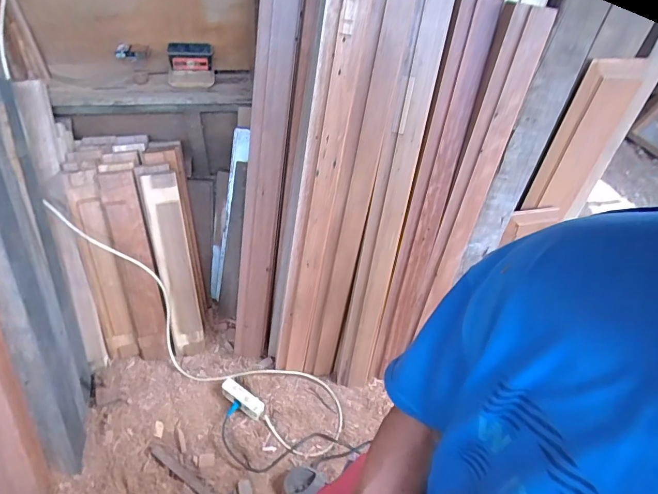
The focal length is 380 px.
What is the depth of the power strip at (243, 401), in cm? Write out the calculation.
Edge pixels: (222, 383), (263, 415)
Physical span ≈ 17.4 cm
Span in the image = √((263 - 222)² + (415 - 383)²) = 52 px
Distance = focal length · physical span / span in the image = 380 · 17.4 / 52 = 127.2 cm
